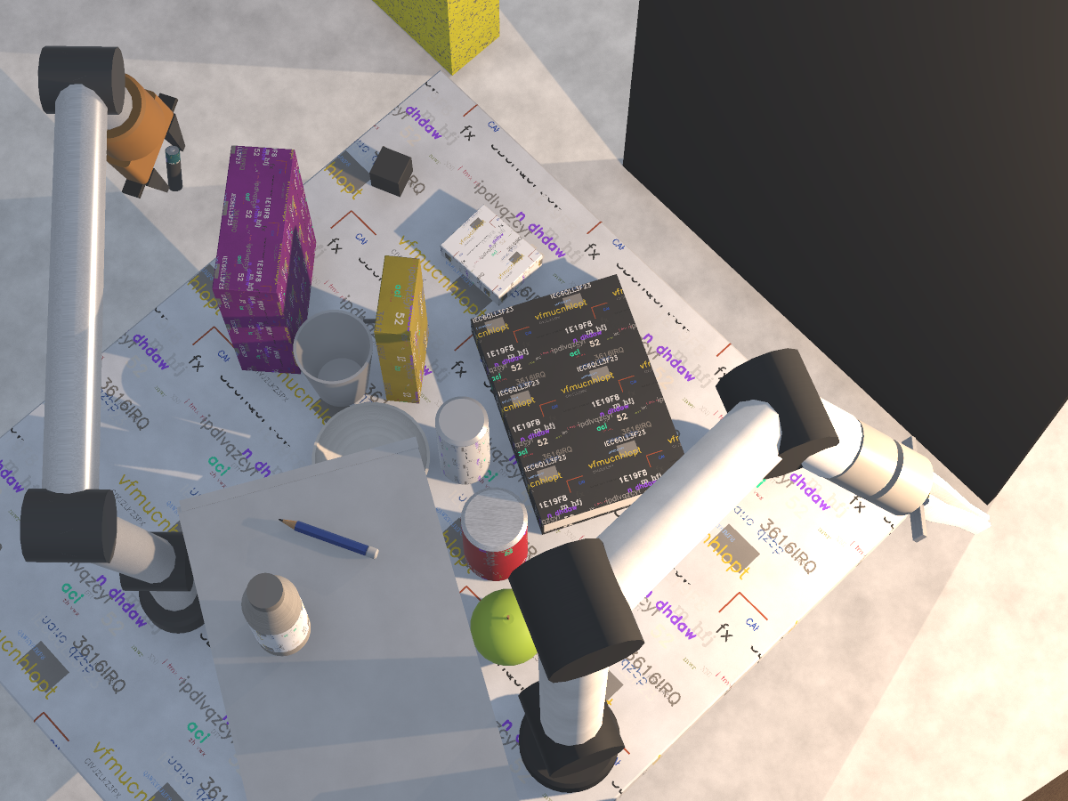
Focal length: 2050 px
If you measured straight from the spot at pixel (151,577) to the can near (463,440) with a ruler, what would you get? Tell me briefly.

~0.34m

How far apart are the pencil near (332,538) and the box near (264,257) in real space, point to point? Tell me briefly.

Straight line: 0.32m.

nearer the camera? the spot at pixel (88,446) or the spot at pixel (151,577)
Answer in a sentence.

The nearer one is the spot at pixel (88,446).

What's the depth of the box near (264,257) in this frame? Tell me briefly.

Close to 1.99m.

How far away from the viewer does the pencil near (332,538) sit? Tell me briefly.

Estimated at 1.82m.

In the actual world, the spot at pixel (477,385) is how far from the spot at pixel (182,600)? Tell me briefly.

Just about 0.39m.

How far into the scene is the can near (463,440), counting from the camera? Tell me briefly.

Roughly 2.02m from the viewpoint.

